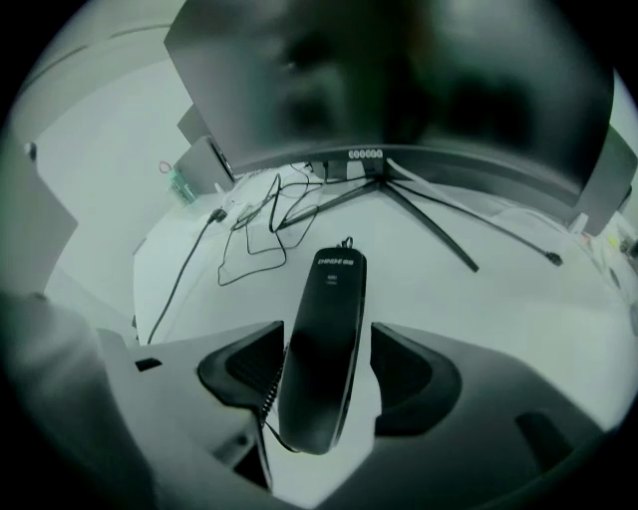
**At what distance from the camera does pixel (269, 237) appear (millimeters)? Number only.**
288

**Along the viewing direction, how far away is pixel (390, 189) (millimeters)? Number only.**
245

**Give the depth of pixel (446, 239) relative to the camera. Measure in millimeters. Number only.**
180

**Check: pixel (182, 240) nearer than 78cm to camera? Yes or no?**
yes

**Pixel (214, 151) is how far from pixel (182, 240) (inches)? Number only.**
14.0

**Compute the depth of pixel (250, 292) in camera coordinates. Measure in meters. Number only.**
0.215

